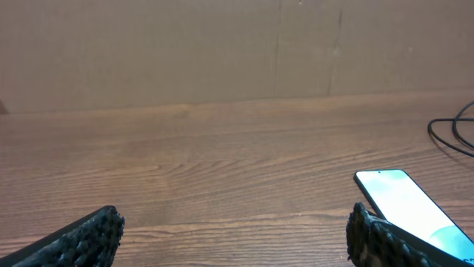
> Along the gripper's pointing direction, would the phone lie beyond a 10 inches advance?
No
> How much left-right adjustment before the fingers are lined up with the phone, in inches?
Right 8.2 inches
